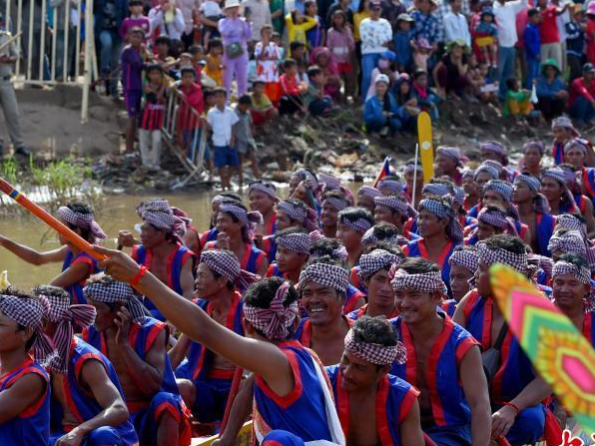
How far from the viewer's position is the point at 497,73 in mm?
40975

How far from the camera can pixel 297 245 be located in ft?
55.4

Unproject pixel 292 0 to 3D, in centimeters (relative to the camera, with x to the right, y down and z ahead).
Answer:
(-7, -284, 3624)

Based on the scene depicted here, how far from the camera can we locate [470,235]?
64.7 ft

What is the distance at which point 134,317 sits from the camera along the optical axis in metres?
13.6

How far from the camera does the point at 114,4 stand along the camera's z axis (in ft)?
112

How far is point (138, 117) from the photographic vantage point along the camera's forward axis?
3344cm

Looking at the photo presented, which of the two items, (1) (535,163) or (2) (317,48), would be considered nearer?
(1) (535,163)

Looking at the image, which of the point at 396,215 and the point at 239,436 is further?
the point at 396,215

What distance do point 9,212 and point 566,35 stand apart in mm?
14353

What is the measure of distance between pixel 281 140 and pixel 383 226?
61.5ft

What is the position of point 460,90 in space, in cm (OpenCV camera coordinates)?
(234, -190, 4078)

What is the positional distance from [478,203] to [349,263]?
14.8ft

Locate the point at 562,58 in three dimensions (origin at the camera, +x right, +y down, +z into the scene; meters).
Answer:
(3.90, -2.43, 41.93)

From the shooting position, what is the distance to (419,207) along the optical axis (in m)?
18.4

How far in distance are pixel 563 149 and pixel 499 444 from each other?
13.0 meters

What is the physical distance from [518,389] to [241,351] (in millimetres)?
4873

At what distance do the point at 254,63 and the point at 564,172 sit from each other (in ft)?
40.7

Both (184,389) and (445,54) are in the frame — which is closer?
(184,389)

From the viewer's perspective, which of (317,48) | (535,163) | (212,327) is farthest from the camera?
(317,48)

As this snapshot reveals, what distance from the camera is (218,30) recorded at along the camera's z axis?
115 ft

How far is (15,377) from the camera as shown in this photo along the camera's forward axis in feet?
38.0

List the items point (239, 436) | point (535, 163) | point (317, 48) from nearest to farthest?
point (239, 436)
point (535, 163)
point (317, 48)
